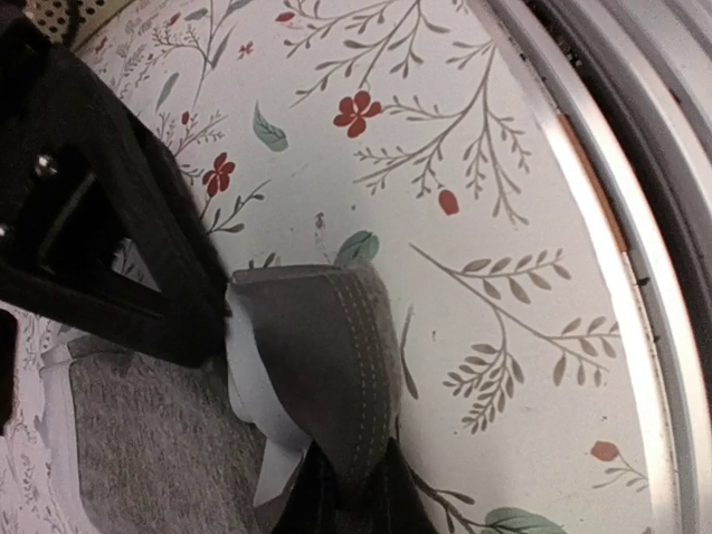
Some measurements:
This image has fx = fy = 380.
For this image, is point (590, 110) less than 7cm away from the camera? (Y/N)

N

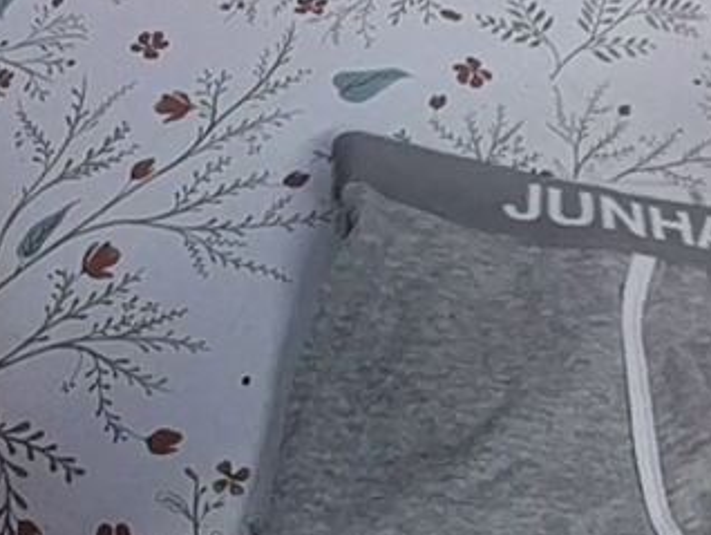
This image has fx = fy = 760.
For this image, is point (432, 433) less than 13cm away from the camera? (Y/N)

N

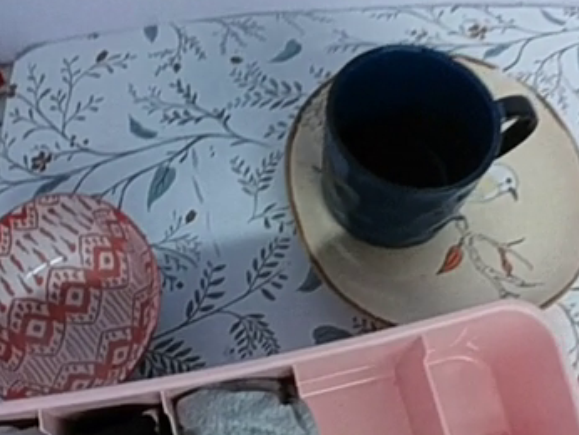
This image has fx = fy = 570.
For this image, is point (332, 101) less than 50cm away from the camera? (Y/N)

Y

